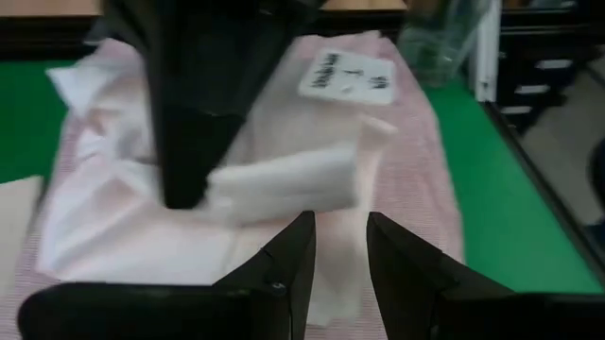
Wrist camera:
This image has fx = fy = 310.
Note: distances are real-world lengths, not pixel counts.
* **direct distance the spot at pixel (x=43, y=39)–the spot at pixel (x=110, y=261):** 16.3 inches.
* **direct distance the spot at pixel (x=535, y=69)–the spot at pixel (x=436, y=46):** 8.4 inches.
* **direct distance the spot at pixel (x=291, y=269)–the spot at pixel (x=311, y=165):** 2.0 inches.
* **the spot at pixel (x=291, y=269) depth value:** 2.5 inches.
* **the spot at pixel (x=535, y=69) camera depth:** 17.3 inches.
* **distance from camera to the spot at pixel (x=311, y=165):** 4.3 inches.
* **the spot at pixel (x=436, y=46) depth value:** 13.3 inches.
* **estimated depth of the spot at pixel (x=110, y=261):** 4.3 inches.
